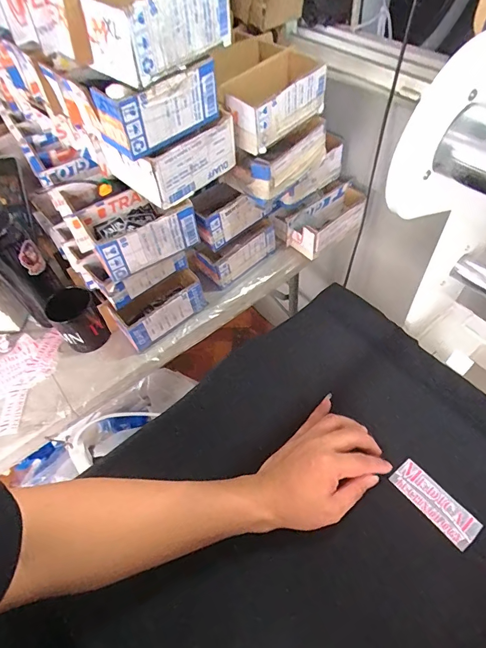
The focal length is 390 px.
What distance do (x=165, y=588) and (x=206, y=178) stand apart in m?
0.53

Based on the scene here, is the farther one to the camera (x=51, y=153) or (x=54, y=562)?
(x=51, y=153)

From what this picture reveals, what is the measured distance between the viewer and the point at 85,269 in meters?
0.65

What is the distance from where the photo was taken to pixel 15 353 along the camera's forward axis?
29.38 inches

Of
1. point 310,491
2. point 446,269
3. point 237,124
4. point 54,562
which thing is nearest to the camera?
point 54,562

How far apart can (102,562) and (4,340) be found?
0.57 metres

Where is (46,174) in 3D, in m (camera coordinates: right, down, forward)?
(-0.327, -0.249, 0.652)

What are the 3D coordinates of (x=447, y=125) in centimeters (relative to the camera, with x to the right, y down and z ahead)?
(14.1, -13.8, 27.1)

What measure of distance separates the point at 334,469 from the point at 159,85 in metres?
0.47

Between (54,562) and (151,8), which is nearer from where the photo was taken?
(54,562)

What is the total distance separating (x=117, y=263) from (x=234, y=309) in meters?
0.28

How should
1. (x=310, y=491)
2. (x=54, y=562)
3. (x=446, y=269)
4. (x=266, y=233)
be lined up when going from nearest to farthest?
(x=54, y=562) → (x=310, y=491) → (x=446, y=269) → (x=266, y=233)

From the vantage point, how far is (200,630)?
38.3 centimetres

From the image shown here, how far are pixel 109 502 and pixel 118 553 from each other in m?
0.04

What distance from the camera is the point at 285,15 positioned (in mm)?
693

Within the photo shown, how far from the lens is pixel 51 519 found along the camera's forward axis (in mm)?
305

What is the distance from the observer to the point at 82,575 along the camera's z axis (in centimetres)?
31.1

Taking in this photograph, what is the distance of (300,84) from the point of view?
58.4 cm

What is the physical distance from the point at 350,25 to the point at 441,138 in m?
0.69

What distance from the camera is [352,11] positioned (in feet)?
2.51

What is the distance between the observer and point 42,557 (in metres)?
0.30

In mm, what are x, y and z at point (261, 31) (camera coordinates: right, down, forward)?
(32, -498, 667)

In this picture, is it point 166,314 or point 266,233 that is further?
point 266,233
